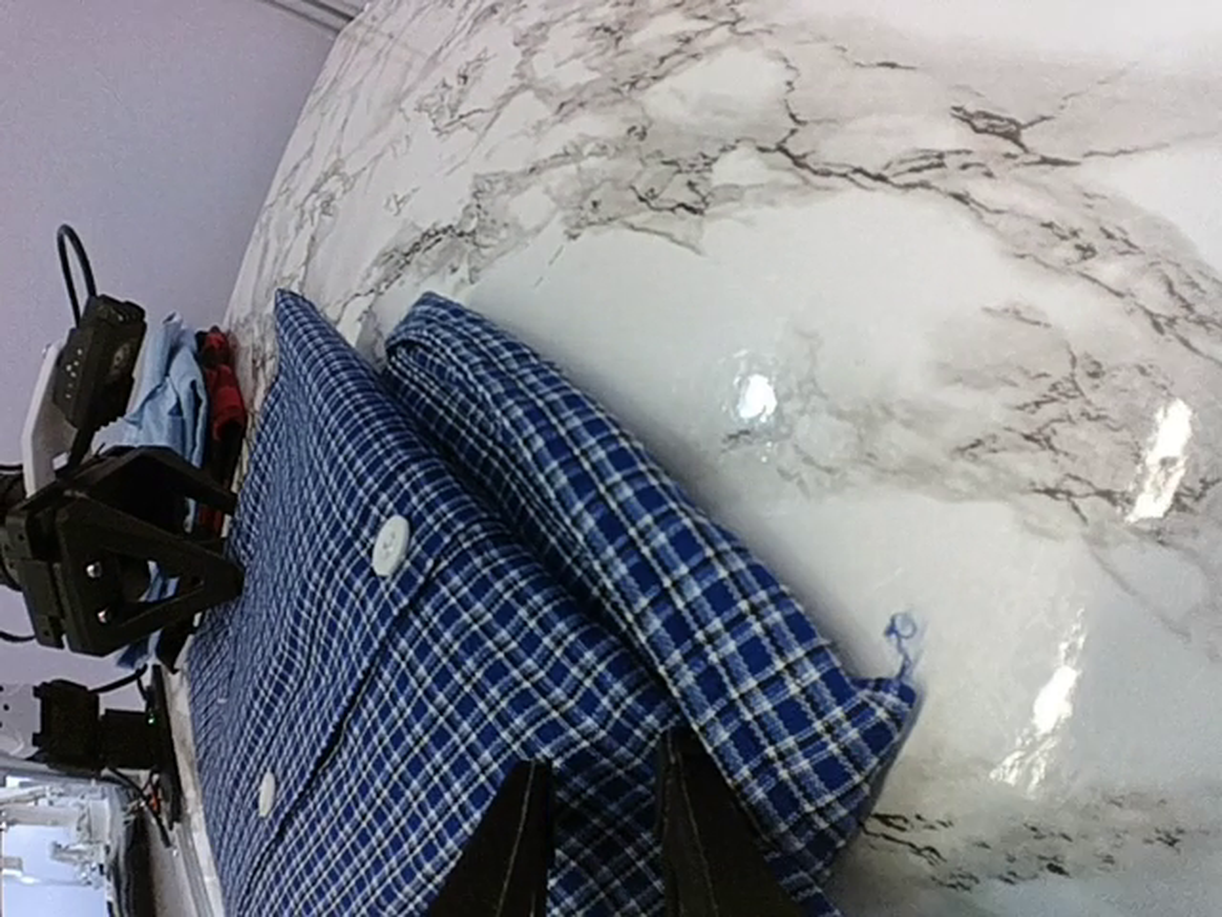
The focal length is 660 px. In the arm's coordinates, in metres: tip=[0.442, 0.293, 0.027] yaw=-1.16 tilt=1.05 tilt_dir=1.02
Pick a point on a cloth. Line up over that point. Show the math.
Cloth: pixel (566, 616)
Spot straight below the gripper: (602, 787)
Gap right in the picture ≈ -0.004 m
Gap up in the picture ≈ 0.028 m
Picture right, in the arm's axes = (cos(yaw), sin(yaw)) = (cos(-1.16), sin(-1.16)) = (0.399, -0.917)
Picture up, in the arm's axes = (-sin(yaw), cos(yaw)) = (0.917, 0.399)
Move = gap right * picture right + gap up * picture up = -0.004 * (0.399, -0.917) + 0.028 * (0.917, 0.399) = (0.024, 0.015) m
Goal = tip + move = (0.442, 0.293) + (0.024, 0.015) = (0.466, 0.308) m
Length of the move = sqrt(0.024^2 + 0.015^2) = 0.028 m
Lined up before moving (within 0.02 m)? 0.028 >= 0.02, so no
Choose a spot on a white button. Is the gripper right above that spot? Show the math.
White button: pixel (392, 539)
Spot straight below the gripper: (602, 787)
Gap right in the picture ≈ -0.050 m
Gap up in the picture ≈ 0.046 m
Picture right, in the arm's axes = (cos(yaw), sin(yaw)) = (cos(-1.16), sin(-1.16)) = (0.399, -0.917)
Picture up, in the arm's axes = (-sin(yaw), cos(yaw)) = (0.917, 0.399)
Move = gap right * picture right + gap up * picture up = -0.050 * (0.399, -0.917) + 0.046 * (0.917, 0.399) = (0.022, 0.064) m
Goal = tip + move = (0.442, 0.293) + (0.022, 0.064) = (0.464, 0.357) m
Length of the move = sqrt(0.022^2 + 0.064^2) = 0.068 m
Lined up (within 0.02 m)? 0.068 >= 0.02, so no
